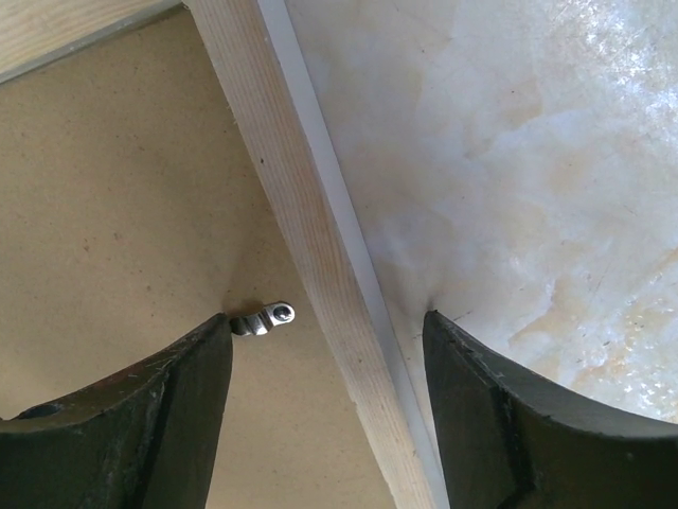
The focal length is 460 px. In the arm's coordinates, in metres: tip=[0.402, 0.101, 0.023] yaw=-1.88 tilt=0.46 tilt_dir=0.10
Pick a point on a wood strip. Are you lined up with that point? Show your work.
Wood strip: pixel (248, 34)
Going straight down, the gripper lands at: (328, 320)
Error right in the image ≈ -0.014 m
Error up in the image ≈ 0.084 m
Image right, in the arm's axes = (cos(yaw), sin(yaw)) = (cos(-1.88), sin(-1.88)) = (-0.304, -0.953)
Image up, in the arm's axes = (-sin(yaw), cos(yaw)) = (0.953, -0.304)
Move = error right × image right + error up × image up = -0.014 × (-0.304, -0.953) + 0.084 × (0.953, -0.304) = (0.084, -0.012) m
New position = tip + move = (0.402, 0.101) + (0.084, -0.012) = (0.486, 0.089) m
Length of the move = √(0.084² + (-0.012)²) = 0.085 m
Lined up (within 0.02 m)? 0.085 ≥ 0.02, so no
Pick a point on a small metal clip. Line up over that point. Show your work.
Small metal clip: pixel (275, 315)
Going straight down, the gripper lands at: (328, 320)
Error right in the image ≈ -0.017 m
Error up in the image ≈ 0.001 m
Image right, in the arm's axes = (cos(yaw), sin(yaw)) = (cos(-1.88), sin(-1.88)) = (-0.304, -0.953)
Image up, in the arm's axes = (-sin(yaw), cos(yaw)) = (0.953, -0.304)
Move = error right × image right + error up × image up = -0.017 × (-0.304, -0.953) + 0.001 × (0.953, -0.304) = (0.006, 0.016) m
New position = tip + move = (0.402, 0.101) + (0.006, 0.016) = (0.408, 0.117) m
Length of the move = √(0.006² + 0.016²) = 0.017 m
Lined up before moving (within 0.02 m)? 0.017 < 0.02, so yes
